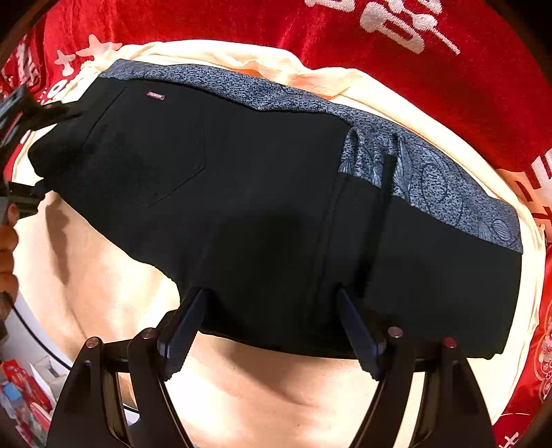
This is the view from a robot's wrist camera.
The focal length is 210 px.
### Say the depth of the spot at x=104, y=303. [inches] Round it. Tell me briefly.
6 inches or so.

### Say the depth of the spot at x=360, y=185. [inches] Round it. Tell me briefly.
6 inches or so.

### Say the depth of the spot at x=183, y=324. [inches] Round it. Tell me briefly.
3 inches or so.

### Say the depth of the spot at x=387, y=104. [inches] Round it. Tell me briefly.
8 inches or so.

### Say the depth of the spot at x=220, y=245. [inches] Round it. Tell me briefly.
6 inches or so.

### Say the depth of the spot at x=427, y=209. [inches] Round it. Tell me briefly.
6 inches or so.

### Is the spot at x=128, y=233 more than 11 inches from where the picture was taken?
no

